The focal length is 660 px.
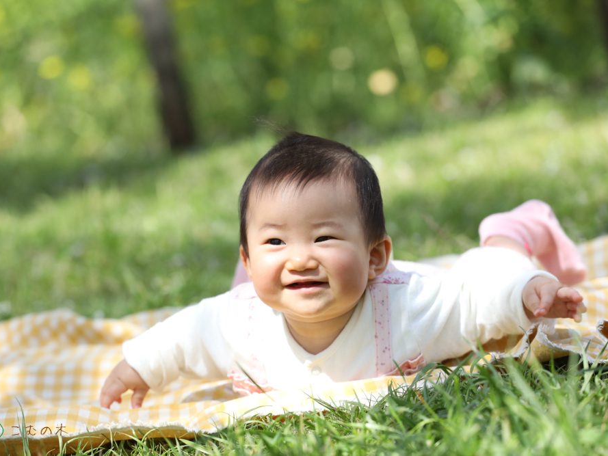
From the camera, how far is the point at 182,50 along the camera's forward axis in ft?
21.6

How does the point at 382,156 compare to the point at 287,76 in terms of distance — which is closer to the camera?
the point at 382,156

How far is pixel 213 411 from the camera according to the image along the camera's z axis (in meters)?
1.52

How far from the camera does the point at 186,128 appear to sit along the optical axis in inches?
228

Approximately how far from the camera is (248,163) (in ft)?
15.2

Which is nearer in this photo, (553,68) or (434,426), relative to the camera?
(434,426)

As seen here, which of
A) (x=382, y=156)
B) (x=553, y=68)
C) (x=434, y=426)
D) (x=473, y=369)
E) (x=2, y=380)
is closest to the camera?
(x=434, y=426)

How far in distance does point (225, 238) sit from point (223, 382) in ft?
4.45

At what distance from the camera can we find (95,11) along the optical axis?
6.64 m

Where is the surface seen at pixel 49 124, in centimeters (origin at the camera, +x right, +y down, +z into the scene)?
(-262, -107, 674)

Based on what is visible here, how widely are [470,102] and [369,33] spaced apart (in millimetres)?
1166

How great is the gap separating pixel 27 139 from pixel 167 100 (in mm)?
1880

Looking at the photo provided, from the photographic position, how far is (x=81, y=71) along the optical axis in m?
6.65

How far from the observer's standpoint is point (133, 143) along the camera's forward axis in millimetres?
6712

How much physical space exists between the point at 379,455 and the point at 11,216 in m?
3.69

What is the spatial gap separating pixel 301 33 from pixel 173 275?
4239 millimetres

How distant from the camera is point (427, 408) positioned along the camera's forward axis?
1176 mm

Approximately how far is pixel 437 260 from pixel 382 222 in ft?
3.19

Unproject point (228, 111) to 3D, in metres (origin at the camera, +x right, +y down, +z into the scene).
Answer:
(-0.78, -1.19, 6.69)

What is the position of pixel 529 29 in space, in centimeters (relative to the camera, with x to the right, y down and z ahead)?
(191, -169, 561)

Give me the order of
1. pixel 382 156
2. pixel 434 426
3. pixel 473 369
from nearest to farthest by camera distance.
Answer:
pixel 434 426
pixel 473 369
pixel 382 156

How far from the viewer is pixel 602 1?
5.42 meters

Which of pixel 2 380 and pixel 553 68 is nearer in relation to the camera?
pixel 2 380
